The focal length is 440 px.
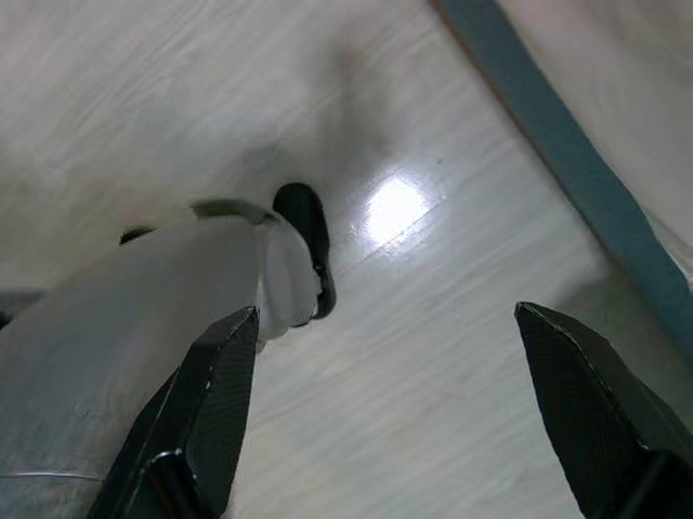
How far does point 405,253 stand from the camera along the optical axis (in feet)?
2.06

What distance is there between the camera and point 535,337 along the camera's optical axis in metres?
0.10

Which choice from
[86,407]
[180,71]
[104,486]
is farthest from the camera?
[180,71]

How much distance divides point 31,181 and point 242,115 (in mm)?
296

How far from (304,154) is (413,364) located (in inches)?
13.63

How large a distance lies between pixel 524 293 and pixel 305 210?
1.115ft

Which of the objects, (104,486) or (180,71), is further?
(180,71)

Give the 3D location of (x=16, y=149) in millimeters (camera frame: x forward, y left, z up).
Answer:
(588, 433, 139)

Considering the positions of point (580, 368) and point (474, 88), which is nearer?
point (580, 368)

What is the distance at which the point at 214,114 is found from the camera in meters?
0.59

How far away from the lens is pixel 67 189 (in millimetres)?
599

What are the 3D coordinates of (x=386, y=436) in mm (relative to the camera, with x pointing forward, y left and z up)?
(686, -64, -281)

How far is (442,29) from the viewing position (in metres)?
0.58

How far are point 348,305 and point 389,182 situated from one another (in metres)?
0.18

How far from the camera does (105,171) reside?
598 mm

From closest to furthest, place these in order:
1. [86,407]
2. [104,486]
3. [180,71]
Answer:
[104,486] → [86,407] → [180,71]

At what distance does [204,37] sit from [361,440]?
0.62m

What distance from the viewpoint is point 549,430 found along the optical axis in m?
0.10

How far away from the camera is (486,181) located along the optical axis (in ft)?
2.01

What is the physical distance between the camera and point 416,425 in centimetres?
68.5

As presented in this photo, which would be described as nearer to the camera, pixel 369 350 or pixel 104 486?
pixel 104 486

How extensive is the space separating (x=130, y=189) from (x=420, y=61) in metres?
0.43

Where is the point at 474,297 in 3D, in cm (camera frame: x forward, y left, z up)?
(64.8, -19.0, -6.3)
